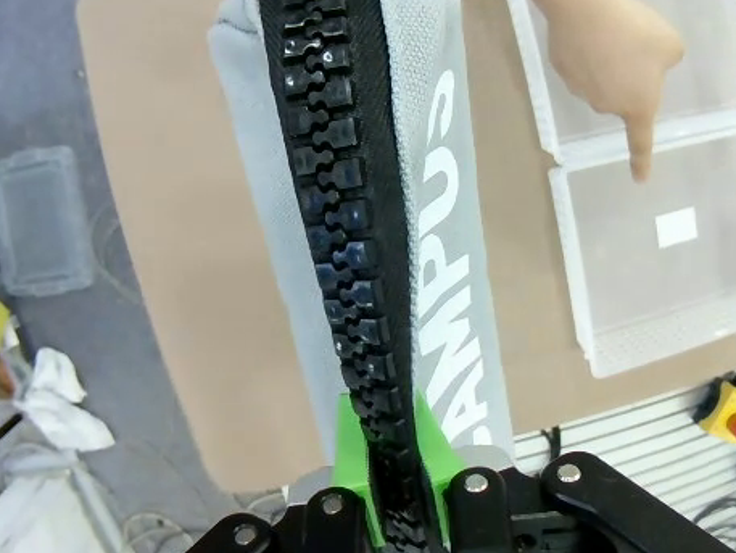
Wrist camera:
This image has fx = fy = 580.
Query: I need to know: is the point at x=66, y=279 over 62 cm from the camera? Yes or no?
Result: Yes.
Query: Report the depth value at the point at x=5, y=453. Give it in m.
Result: It's roughly 1.615 m from the lens.
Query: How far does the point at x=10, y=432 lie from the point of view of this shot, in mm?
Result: Roughly 1593 mm from the viewpoint.
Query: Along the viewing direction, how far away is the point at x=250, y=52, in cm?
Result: Somewhere near 13.2 cm.
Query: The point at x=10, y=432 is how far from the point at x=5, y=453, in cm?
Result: I'd say 9.8 cm.
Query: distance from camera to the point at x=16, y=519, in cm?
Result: Approximately 137.5 cm.
